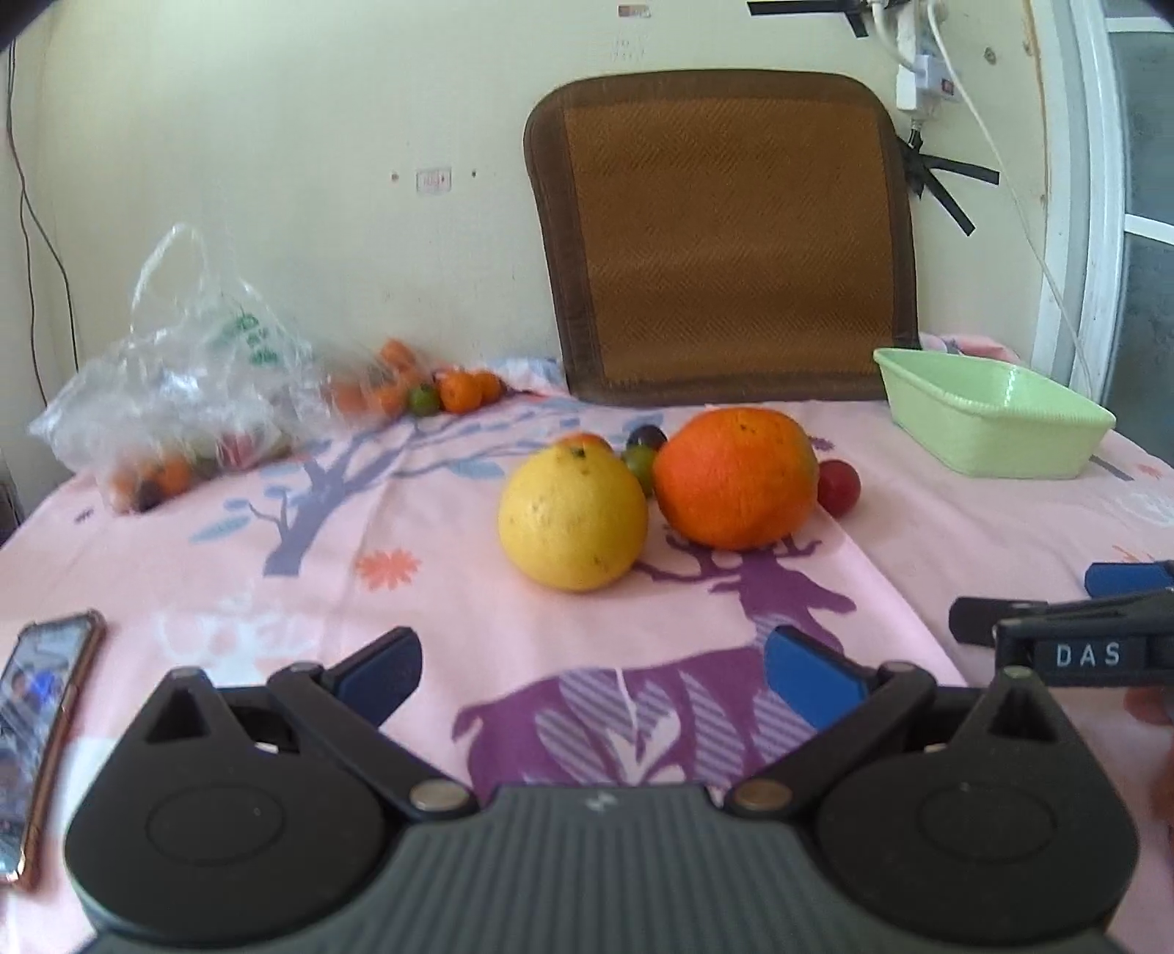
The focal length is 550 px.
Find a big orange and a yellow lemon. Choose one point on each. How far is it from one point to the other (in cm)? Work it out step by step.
Big orange: at (735, 478), depth ~ 21.9 cm
Yellow lemon: at (572, 514), depth ~ 21.0 cm
Difference in the image plane ~ 6.8 cm
Depth difference = 21.9 - 21.0 = 0.9 cm
Total distance = sqrt(difference in the image plane**2 + depth difference**2) = sqrt(6.8**2 + 0.9**2) = 6.9 cm
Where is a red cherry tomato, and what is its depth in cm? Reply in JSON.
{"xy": [837, 492], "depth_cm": 26.6}
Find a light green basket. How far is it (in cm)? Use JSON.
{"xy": [984, 415], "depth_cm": 27.5}
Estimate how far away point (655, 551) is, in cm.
25.5
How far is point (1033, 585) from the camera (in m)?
0.21
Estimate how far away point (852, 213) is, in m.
0.46
